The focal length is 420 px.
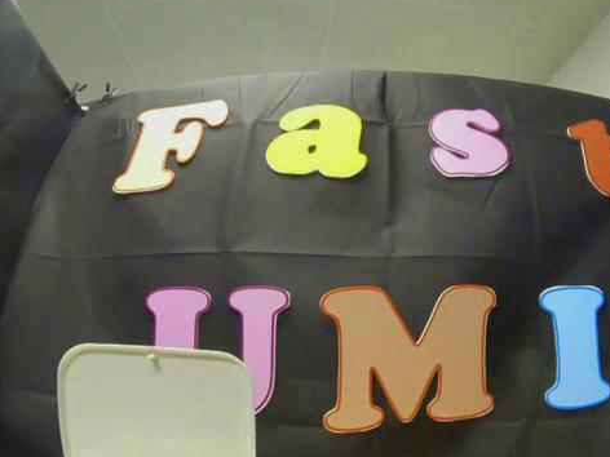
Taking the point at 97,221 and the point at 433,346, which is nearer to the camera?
the point at 433,346

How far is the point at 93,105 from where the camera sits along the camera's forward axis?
1137 mm

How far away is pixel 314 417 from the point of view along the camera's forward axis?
69.5 centimetres

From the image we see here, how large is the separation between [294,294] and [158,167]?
51.7 cm

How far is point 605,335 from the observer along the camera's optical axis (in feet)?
2.090

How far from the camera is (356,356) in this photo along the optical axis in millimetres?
727

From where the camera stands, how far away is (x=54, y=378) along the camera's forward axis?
0.753 m

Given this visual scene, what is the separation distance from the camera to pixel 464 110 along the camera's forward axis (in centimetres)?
93.6

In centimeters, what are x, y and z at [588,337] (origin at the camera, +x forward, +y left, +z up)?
(63.9, -55.9, -21.9)

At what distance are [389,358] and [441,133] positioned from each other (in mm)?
597

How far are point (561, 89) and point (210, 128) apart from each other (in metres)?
0.948

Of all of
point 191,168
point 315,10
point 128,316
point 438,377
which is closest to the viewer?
point 438,377

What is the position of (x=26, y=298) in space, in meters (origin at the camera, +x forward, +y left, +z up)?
(0.821, 0.684, -0.150)

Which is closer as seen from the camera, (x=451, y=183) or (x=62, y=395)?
(x=62, y=395)

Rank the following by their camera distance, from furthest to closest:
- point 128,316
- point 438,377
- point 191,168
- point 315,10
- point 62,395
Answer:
point 315,10 > point 191,168 > point 128,316 > point 438,377 > point 62,395

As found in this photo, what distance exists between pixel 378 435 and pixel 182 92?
1.125 meters

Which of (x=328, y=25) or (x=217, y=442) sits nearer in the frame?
(x=217, y=442)

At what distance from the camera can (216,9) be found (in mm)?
1815

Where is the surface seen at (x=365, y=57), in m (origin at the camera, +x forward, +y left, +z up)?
(2.073, -0.294, 1.089)

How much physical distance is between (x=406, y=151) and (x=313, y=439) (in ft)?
2.405

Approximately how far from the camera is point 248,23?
75.40 inches

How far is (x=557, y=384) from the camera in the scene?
2.030 feet

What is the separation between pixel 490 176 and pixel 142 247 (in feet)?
2.642
